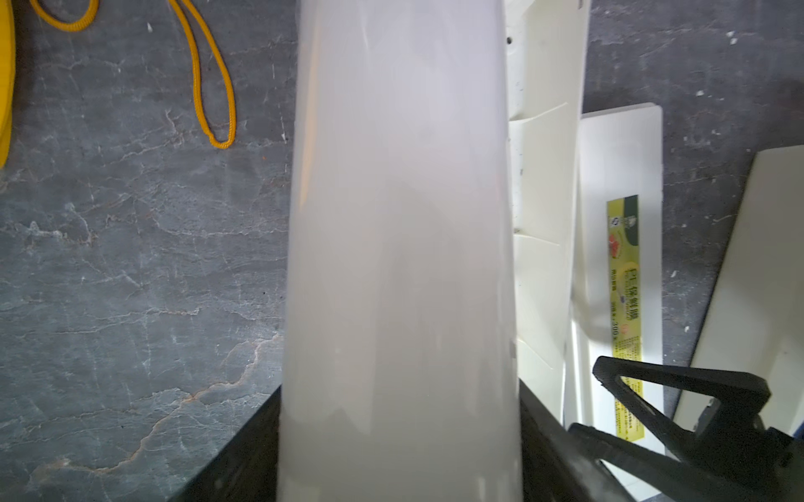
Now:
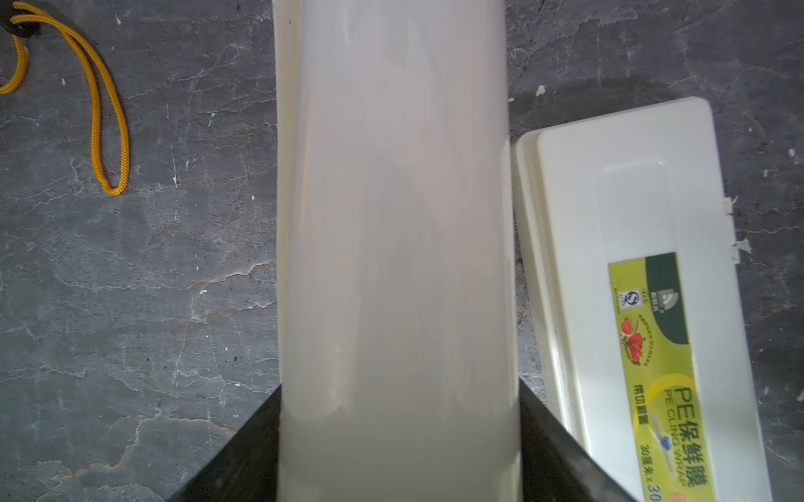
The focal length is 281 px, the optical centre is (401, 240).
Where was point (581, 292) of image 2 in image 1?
[591, 219]
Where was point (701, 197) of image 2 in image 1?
[652, 163]
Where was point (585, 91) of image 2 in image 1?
[589, 89]
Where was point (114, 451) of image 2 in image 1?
[234, 371]
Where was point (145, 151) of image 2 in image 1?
[251, 107]
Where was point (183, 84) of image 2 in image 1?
[288, 47]
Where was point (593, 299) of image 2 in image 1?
[597, 223]
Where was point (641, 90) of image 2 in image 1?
[619, 93]
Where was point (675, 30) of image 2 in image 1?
[639, 54]
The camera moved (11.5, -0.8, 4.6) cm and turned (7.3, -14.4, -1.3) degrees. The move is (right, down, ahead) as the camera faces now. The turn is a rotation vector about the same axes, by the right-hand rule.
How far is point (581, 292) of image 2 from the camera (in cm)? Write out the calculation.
In image 1: (591, 219)
Lens distortion: small
With the camera's turn undone = (591, 219) rotated by (-7.3, 14.4, 1.3) degrees = (718, 261)
Parallax in x = 718 - 581 = 137 px
Pixels from centre = 718 - 401 = 317 px
Depth = (focal length * move right - pixels from centre * move ahead) / parallax = (281 * 11.5 - 317 * 4.6) / 137 = (3231.5 - 1458.2) / 137 = 1773.3 / 137 = 12.9 cm
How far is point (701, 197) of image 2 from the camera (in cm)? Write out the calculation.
In image 1: (652, 163)
Lens distortion: small
With the camera's turn undone = (652, 163) rotated by (-7.3, 14.4, 1.3) degrees = (810, 190)
Parallax in x = 810 - 701 = 109 px
Pixels from centre = 810 - 401 = 409 px
Depth = (focal length * move right - pixels from centre * move ahead) / parallax = (281 * 11.5 - 409 * 4.6) / 109 = (3231.5 - 1881.4) / 109 = 1350.1 / 109 = 12.4 cm
